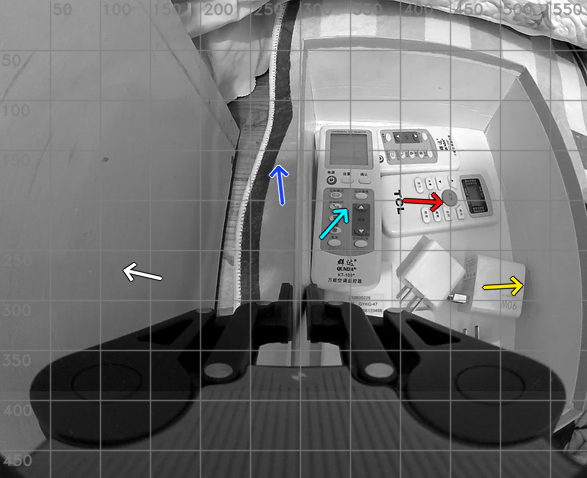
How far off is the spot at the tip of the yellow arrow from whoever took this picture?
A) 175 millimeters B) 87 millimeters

A) 175 millimeters

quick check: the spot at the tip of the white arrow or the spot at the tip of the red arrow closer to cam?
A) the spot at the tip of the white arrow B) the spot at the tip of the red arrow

A) the spot at the tip of the white arrow

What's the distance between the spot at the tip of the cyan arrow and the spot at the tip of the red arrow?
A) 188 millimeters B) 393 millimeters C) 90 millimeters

C) 90 millimeters

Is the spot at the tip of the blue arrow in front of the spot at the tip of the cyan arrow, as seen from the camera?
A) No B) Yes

A) No

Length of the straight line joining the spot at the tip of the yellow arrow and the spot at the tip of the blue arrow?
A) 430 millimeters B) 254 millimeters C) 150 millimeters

B) 254 millimeters

